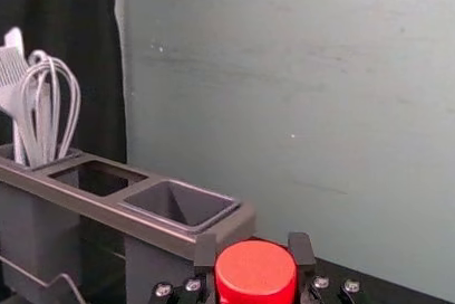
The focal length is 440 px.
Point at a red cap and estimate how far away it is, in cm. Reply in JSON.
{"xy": [257, 274], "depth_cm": 13.8}
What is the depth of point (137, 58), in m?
1.006
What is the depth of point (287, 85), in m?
0.817
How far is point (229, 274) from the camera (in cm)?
13.8
